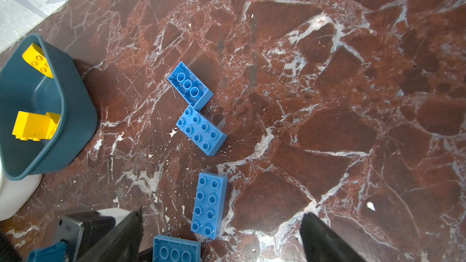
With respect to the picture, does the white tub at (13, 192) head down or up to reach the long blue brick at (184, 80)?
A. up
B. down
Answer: A. up
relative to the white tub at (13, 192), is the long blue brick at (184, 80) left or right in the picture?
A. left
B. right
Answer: B. right
